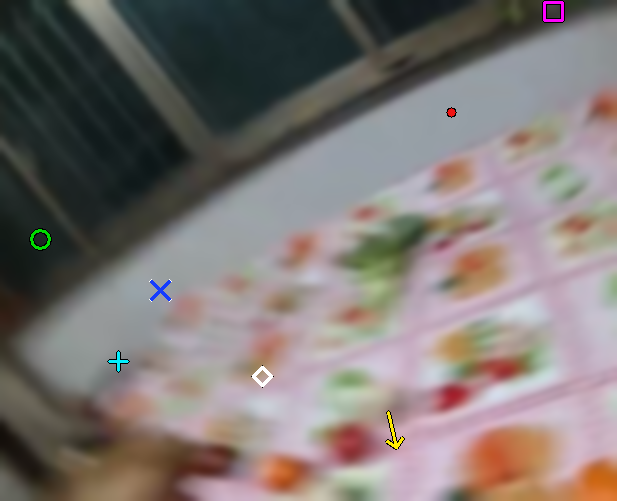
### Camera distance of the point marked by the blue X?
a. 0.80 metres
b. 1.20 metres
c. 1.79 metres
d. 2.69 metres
c.

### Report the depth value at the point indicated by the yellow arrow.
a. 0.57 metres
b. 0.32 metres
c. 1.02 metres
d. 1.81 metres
b.

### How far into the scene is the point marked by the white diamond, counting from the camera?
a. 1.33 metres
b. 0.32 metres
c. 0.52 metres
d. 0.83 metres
c.

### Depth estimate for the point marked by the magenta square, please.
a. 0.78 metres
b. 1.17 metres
b.

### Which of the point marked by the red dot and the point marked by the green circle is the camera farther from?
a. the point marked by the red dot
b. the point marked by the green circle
b.

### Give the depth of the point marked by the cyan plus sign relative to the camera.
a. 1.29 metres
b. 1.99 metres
b.

